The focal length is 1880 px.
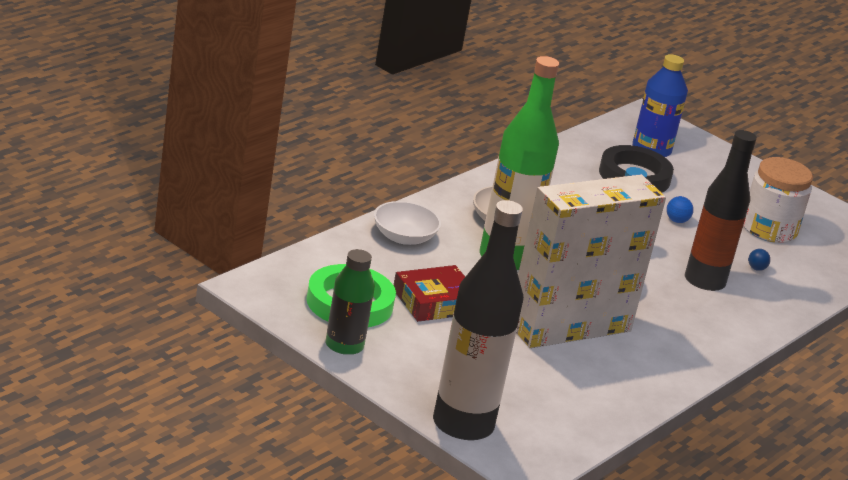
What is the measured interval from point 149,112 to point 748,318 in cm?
214.9

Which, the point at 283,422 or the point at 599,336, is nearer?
the point at 599,336

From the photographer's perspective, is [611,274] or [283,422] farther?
[283,422]

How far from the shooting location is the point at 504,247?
2.129 m

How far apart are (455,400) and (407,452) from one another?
124.2 centimetres

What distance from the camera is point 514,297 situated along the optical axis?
7.067 feet

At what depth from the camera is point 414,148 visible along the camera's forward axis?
4.450 metres

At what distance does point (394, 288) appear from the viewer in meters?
2.456

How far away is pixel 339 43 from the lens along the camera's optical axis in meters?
4.876

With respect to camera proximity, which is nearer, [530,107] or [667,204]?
[530,107]

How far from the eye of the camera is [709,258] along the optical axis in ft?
8.537

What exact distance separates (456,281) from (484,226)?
141 millimetres

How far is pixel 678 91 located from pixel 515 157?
0.491 metres

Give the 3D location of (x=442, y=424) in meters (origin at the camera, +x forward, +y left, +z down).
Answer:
(2.243, -0.022, 0.220)

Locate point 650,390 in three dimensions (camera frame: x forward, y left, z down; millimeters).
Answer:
(2392, -287, 191)

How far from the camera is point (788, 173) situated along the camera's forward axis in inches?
108.09

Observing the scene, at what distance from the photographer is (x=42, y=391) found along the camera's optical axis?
342.1cm
